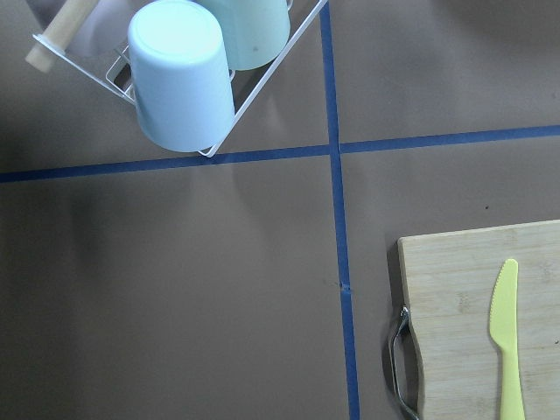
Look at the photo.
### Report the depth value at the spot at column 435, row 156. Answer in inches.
14.9 inches.

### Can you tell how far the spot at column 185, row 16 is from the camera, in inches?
9.7 inches.

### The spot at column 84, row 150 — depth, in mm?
400 millimeters.

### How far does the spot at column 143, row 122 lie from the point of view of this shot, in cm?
28.9 centimeters.

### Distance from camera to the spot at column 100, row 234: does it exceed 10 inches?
Yes.

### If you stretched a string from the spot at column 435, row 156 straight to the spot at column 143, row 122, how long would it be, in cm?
25.6 centimeters.

